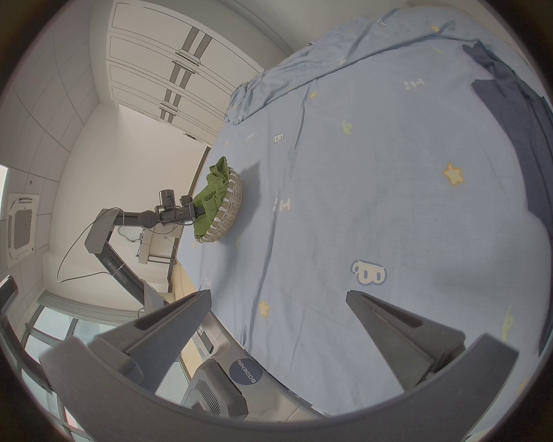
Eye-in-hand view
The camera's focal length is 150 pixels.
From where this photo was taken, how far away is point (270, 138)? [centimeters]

47.6

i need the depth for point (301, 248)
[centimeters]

28.4

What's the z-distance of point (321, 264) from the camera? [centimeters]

24.7

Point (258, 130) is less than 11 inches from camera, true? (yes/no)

No.

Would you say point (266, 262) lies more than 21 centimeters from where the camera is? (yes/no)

Yes.

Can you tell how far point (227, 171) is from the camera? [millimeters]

421

